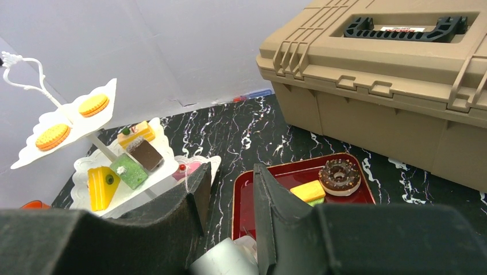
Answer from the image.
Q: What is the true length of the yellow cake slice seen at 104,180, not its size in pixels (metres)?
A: 0.070 m
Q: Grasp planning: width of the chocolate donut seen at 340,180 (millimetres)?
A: 67 mm
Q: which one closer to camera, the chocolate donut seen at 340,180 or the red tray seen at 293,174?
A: the chocolate donut
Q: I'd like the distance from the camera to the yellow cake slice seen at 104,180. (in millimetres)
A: 417 mm
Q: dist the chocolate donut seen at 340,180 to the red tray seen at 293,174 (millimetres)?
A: 100 mm
